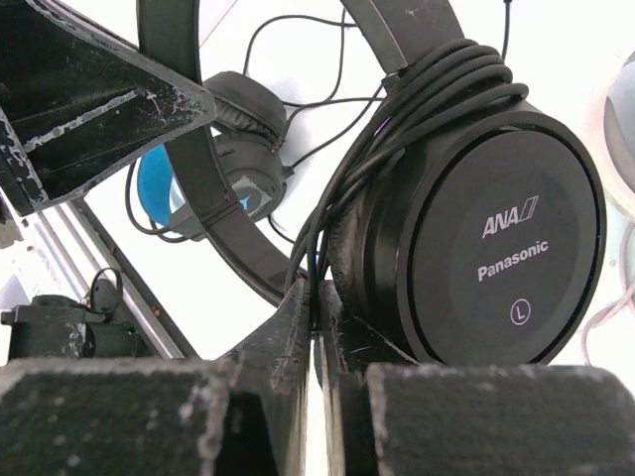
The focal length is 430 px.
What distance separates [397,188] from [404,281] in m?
0.023

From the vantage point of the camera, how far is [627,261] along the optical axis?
32.7cm

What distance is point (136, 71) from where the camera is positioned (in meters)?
0.151

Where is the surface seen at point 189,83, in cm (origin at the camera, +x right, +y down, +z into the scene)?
(-5.1, -6.1, 16.9)

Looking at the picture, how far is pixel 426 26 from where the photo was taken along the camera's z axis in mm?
110

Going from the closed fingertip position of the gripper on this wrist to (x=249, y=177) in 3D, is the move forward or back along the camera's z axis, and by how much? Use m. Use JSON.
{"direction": "forward", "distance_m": 0.246}

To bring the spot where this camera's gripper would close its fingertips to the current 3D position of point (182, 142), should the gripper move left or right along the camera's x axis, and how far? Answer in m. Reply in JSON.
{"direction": "left", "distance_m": 0.058}

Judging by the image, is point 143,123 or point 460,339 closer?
point 460,339

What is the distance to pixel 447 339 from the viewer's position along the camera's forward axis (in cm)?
11.2

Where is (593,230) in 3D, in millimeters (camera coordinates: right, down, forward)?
(82, -2, 126)

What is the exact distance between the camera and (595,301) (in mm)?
327

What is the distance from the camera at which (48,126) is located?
0.139 meters

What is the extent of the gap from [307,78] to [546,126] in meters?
0.423

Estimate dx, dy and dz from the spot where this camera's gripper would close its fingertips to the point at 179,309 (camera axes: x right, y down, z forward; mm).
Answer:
(-156, 64, 335)

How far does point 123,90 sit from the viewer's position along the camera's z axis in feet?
0.498

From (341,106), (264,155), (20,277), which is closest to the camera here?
(264,155)

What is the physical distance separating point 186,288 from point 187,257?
3.7 centimetres

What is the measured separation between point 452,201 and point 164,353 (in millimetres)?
447

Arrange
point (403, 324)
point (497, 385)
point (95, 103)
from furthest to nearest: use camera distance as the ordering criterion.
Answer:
1. point (95, 103)
2. point (403, 324)
3. point (497, 385)

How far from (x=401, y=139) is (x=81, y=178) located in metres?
0.114

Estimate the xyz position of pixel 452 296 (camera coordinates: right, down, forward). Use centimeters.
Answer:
(3.5, 1.5, 11.1)

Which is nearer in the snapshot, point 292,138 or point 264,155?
point 264,155

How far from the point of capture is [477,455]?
1.16 inches

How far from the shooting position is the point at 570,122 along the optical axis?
36.9 centimetres

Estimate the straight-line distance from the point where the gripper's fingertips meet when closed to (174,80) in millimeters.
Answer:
96

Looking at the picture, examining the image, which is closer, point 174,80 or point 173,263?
point 174,80

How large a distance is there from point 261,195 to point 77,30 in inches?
11.47
